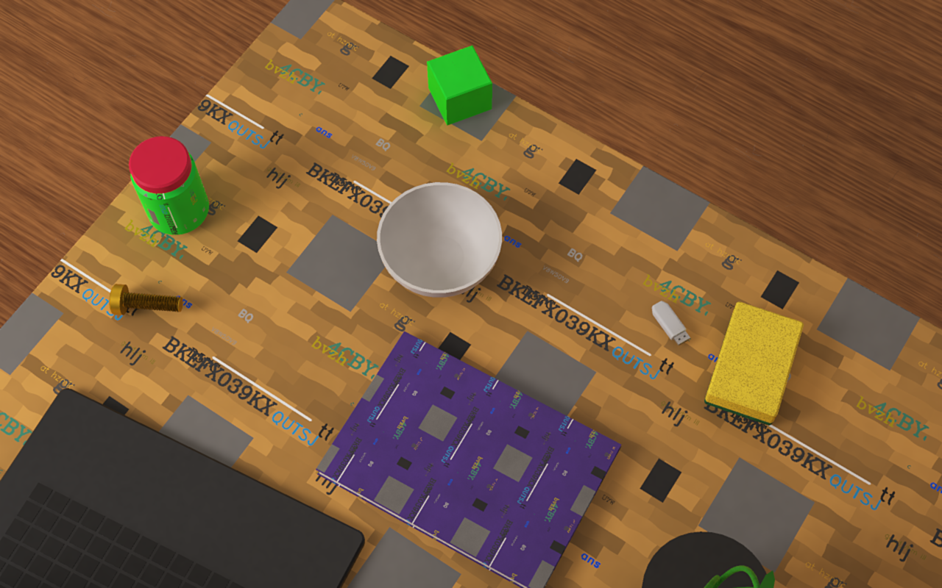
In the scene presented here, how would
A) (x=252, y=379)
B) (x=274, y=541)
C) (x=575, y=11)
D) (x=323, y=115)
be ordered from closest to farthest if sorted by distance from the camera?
(x=274, y=541), (x=252, y=379), (x=323, y=115), (x=575, y=11)

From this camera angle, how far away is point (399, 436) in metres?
1.275

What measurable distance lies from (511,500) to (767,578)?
1.227ft

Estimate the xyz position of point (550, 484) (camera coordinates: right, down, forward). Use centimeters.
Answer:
(7.3, 17.7, 125.5)

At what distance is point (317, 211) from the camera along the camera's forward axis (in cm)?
139.6

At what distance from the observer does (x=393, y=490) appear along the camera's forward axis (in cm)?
125.3

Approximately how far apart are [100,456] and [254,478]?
147mm

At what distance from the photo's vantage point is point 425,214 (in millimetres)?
1376

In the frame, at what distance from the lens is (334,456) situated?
1267mm

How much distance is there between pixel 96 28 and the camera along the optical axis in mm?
2476

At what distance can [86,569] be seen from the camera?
1225 mm

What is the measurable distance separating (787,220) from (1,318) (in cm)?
132.0

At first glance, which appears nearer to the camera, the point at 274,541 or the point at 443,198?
the point at 274,541

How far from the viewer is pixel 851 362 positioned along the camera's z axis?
52.05 inches

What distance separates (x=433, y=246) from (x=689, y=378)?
28.8 centimetres

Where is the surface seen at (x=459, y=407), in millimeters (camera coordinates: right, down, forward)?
(-11, 108, 1288)
